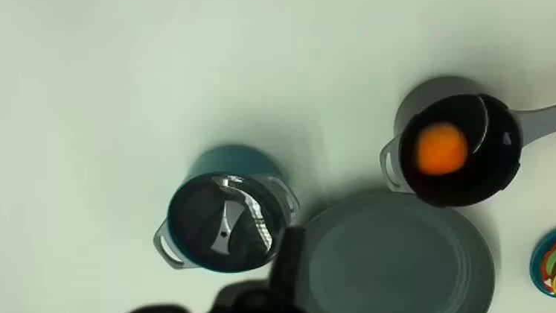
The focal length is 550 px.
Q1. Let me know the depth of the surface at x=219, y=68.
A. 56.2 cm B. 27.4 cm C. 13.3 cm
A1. A

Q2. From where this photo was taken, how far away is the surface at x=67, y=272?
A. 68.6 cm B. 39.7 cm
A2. A

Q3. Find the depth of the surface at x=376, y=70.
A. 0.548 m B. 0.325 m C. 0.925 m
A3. A

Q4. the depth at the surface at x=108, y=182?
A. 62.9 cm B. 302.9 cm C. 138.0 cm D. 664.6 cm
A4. A

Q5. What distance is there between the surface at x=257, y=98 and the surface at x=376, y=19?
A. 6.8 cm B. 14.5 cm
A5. B

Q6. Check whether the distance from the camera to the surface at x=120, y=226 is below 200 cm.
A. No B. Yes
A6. B

